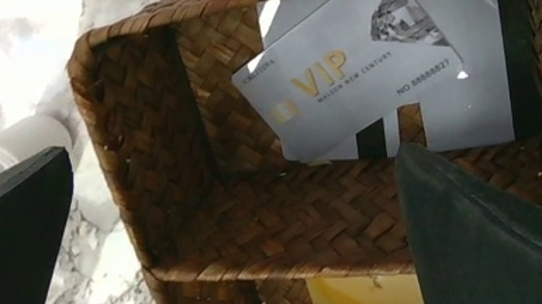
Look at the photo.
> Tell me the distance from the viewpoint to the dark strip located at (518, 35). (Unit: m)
0.212
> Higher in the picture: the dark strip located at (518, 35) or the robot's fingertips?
the dark strip located at (518, 35)
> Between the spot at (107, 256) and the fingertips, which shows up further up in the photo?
the fingertips
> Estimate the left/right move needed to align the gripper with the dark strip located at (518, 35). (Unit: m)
0.108 right
